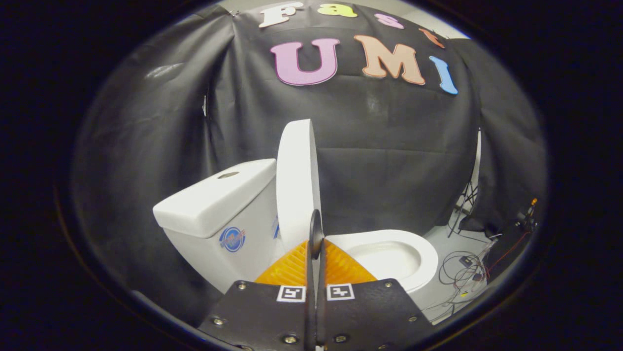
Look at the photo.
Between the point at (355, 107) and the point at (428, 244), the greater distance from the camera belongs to the point at (355, 107).
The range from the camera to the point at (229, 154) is 59 centimetres.
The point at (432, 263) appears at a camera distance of 28 centimetres.
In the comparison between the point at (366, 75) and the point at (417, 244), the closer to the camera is the point at (417, 244).
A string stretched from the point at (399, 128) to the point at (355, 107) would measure 23 centimetres.
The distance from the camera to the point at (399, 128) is 63 centimetres.
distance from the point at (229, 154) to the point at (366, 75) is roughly 71 centimetres
